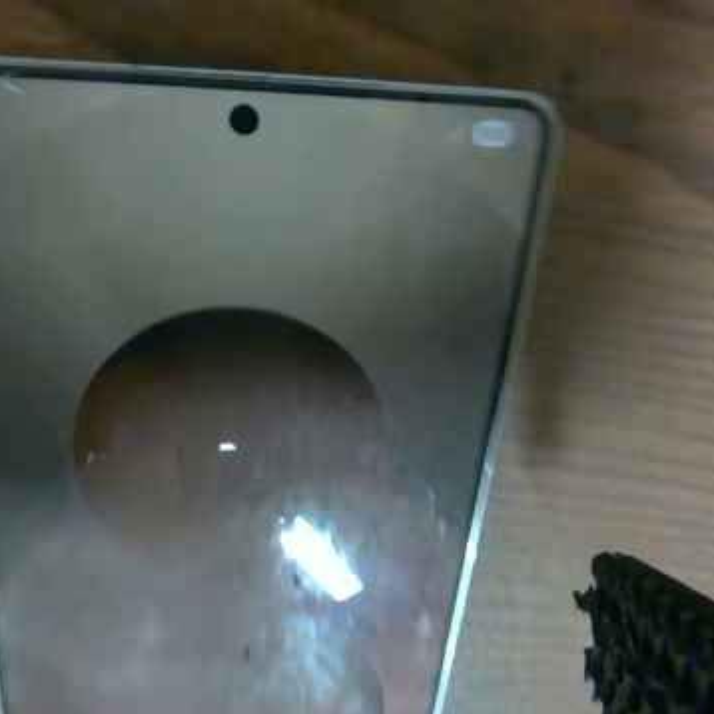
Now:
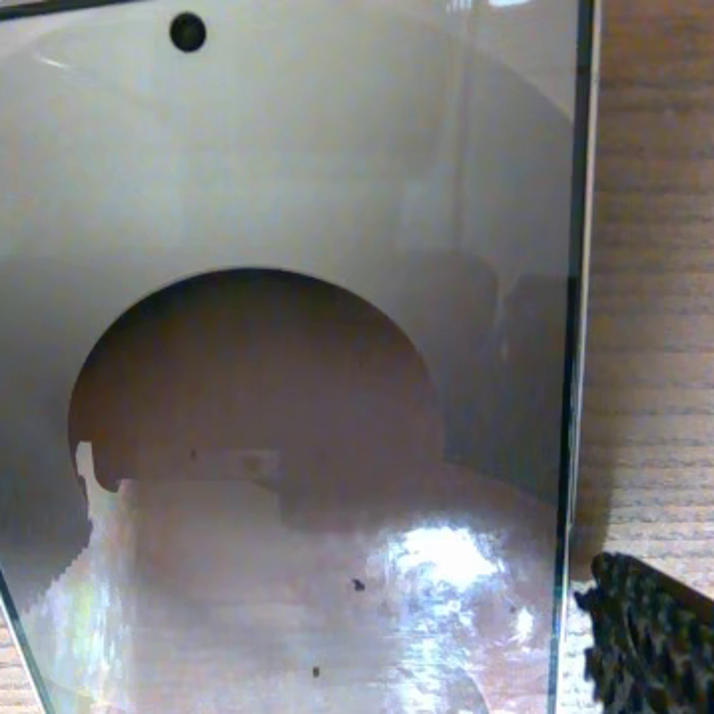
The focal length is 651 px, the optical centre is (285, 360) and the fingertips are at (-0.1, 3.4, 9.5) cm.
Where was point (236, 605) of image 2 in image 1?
[189, 588]
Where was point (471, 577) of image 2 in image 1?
[387, 585]
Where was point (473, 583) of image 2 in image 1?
[388, 590]
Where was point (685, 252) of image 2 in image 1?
[585, 344]
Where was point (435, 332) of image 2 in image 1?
[393, 381]
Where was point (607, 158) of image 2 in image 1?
[542, 266]
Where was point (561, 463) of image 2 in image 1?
[472, 498]
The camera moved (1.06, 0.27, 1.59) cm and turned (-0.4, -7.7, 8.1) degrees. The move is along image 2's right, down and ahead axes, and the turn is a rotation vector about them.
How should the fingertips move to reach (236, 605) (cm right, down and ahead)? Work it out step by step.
Same point in image 1: (189, 588)
Lens distortion: small
With the camera's turn undone = (189, 588) rotated by (0.4, 7.7, -8.1) degrees = (309, 586)
Disparity in x = 309 - 236 = 73 px
Pixels from centre = 309 - 285 = 24 px
Depth = (focal length × move right - pixels from centre × move ahead) / disparity = (651 × 1.06 - 24 × 1.59) / 73 = (690.06 - 38.16) / 73 = 651.9 / 73 = 8.9 cm
Right of the camera = (x - centre x) × depth / focal length = (236 - 285) × 8.9 / 651 = -0.7 cm
Down from the camera = (y - centre y) × depth / focal length = (605 - 360) × 8.9 / 651 = 3.3 cm
From the fingertips = (right, down, depth) - fingertips = (-0.7, 3.3, 8.9) - (-0.1, 3.4, 9.5) = (-0.6, -0.1, -0.6) cm
Would closing now pinch that exact spot? yes
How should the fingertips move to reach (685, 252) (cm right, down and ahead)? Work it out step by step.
Same point in image 1: (585, 344)
Lens distortion: small
With the camera's turn undone = (585, 344) rotated by (0.4, 7.7, -8.1) degrees = (692, 286)
Disparity in y = 286 - 252 = 34 px
Pixels from centre = 286 - 360 = -74 px
Depth = (focal length × move down - pixels from centre × move ahead) / disparity = (651 × 0.27 - (-74) × 1.59) / 34 = (175.77 - (-117.66)) / 34 = 293.43 / 34 = 8.6 cm
Right of the camera = (x - centre x) × depth / focal length = (685 - 285) × 8.6 / 651 = 5.3 cm
Down from the camera = (y - centre y) × depth / focal length = (252 - 360) × 8.6 / 651 = -1.4 cm
From the fingertips = (right, down, depth) - fingertips = (5.3, -1.4, 8.6) - (-0.1, 3.4, 9.5) = (5.4, -4.8, -0.9) cm
Would closing now pinch that exact spot? no
